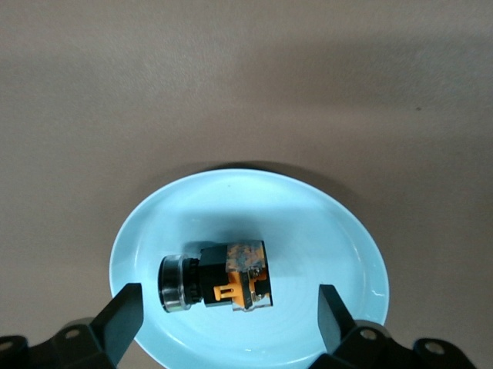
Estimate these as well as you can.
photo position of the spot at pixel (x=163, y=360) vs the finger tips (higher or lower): lower
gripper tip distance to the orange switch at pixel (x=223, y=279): 1.3 centimetres
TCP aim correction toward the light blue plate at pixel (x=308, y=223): right 4.7 centimetres / up 3.8 centimetres
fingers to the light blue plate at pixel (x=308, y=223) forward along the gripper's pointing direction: 2.6 centimetres
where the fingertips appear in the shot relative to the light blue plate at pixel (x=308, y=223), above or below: below
